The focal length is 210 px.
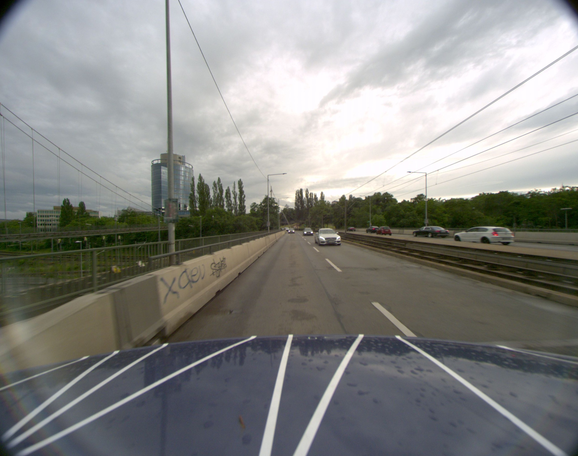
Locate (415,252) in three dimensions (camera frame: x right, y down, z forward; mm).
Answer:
(8615, 1665, 14180)

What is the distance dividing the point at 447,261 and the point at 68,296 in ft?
45.3

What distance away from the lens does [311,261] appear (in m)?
10.5

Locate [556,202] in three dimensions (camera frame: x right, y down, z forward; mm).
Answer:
(83127, -7760, 64207)

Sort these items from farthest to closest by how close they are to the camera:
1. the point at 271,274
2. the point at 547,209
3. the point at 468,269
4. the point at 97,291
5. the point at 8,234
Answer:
the point at 547,209 → the point at 8,234 → the point at 468,269 → the point at 271,274 → the point at 97,291

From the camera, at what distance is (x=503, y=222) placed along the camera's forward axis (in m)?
71.2

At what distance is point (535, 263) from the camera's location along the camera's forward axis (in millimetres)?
9665

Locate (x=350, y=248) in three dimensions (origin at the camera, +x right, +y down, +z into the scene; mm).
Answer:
(4921, 1670, 16750)

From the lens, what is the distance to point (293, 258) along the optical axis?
11.3m

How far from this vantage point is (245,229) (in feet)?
239

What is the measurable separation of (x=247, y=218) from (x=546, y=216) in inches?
3938

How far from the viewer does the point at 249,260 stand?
29.4 feet

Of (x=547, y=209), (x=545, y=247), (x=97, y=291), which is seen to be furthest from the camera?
(x=547, y=209)

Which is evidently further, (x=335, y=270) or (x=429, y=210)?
(x=429, y=210)

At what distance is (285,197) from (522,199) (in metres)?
81.7

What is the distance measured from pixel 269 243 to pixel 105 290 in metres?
12.2

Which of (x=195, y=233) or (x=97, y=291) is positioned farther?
(x=195, y=233)

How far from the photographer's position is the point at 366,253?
522 inches

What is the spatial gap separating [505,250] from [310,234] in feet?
89.9

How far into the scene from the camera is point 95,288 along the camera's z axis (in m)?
5.52

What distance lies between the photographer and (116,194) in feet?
177

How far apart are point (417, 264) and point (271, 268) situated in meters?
6.06

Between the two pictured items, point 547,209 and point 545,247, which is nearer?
point 545,247
